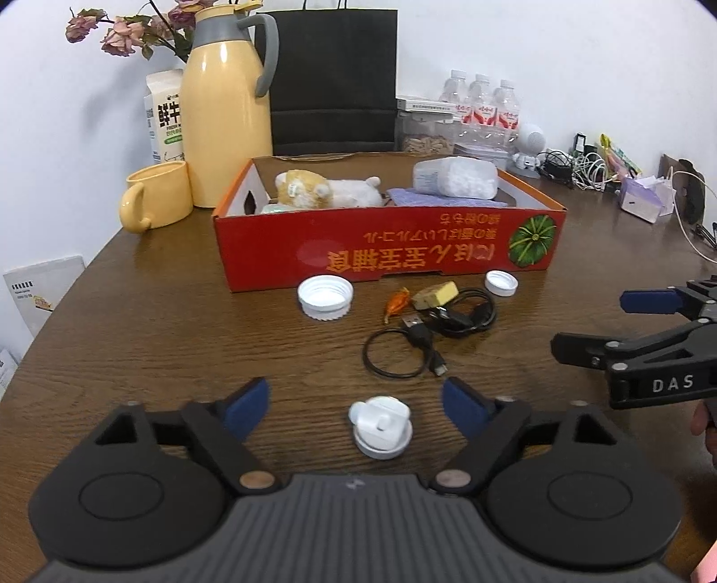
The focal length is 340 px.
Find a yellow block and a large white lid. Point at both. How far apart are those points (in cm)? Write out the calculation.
Yellow block: pixel (435, 294), depth ~ 23.4 cm
Large white lid: pixel (325, 296), depth ~ 24.9 cm
Difference across the image ~ 7.9 cm
Depth difference = 24.9 - 23.4 = 1.5 cm
Distance = sqrt(difference across the image**2 + depth difference**2) = sqrt(7.9**2 + 1.5**2) = 8.0 cm
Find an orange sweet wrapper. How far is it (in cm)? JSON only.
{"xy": [397, 303], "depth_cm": 25.3}
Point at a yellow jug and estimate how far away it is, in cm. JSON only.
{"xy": [226, 112], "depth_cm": 37.9}
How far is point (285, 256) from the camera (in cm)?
26.3
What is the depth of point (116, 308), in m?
0.259
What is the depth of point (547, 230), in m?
0.288
